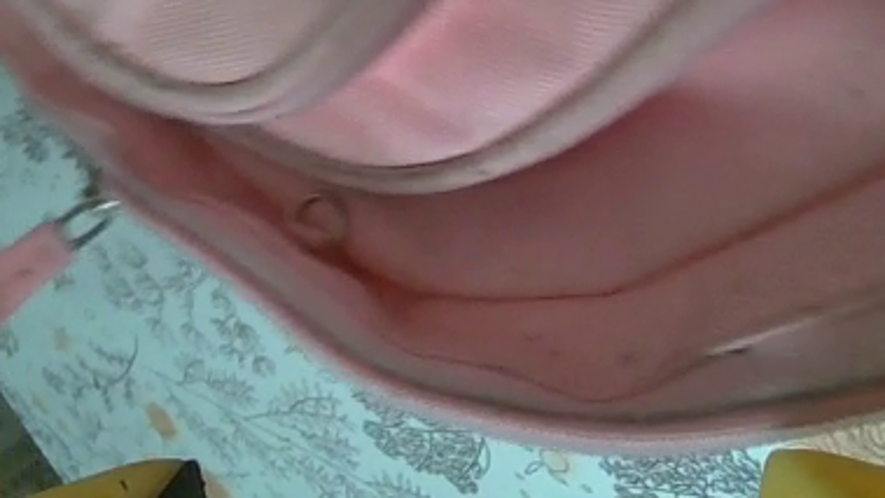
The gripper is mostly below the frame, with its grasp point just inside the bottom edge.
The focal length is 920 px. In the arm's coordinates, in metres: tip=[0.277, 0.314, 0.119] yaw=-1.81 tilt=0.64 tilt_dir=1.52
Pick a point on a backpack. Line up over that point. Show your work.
Backpack: pixel (645, 8)
Going straight down, the gripper lands at: (691, 239)
Offset right in the image ≈ -0.009 m
Offset up in the image ≈ 0.033 m
Image right, in the arm's axes = (cos(yaw), sin(yaw)) = (cos(-1.81), sin(-1.81)) = (-0.237, -0.972)
Image up, in the arm's axes = (-sin(yaw), cos(yaw)) = (0.972, -0.237)
Move = offset right × image right + offset up × image up = -0.009 × (-0.237, -0.972) + 0.033 × (0.972, -0.237) = (0.034, 0.001) m
Target = tip + move = (0.277, 0.314) + (0.034, 0.001) = (0.311, 0.315) m
Length of the move = √(0.034² + 0.001²) = 0.034 m
Lined up to begin with (within 0.02 m)? 0.034 ≥ 0.02, so no
